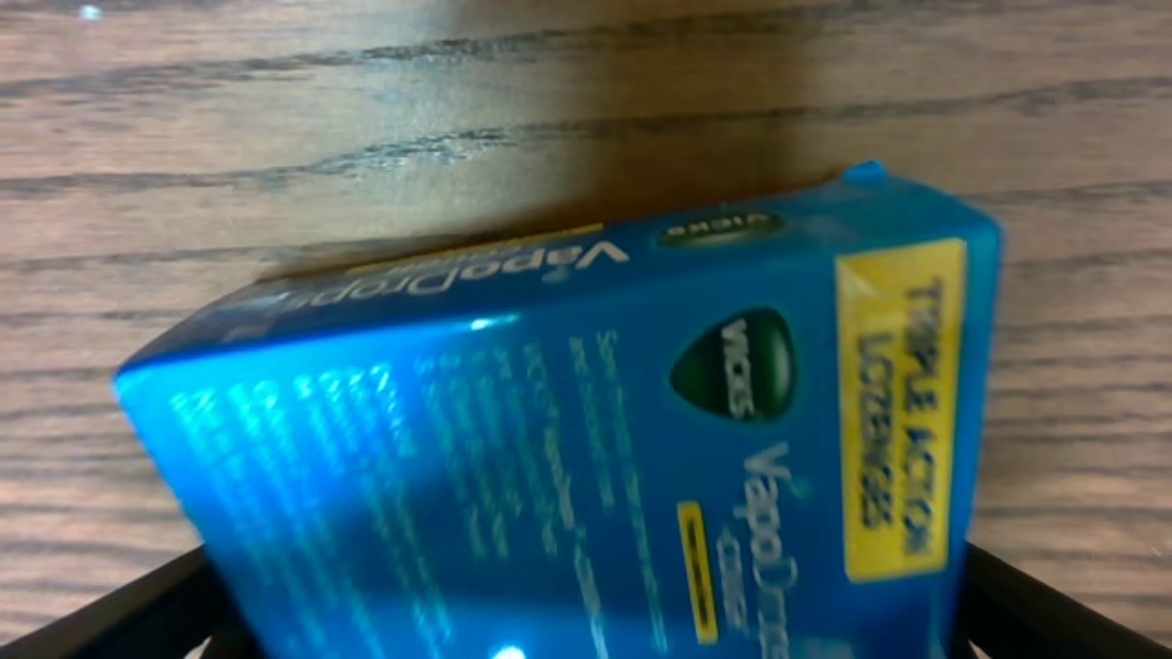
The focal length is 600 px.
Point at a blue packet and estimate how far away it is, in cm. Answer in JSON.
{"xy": [592, 442], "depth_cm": 5.6}
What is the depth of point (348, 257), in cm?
7.9
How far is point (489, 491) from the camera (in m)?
0.059
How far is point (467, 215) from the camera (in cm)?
7.7
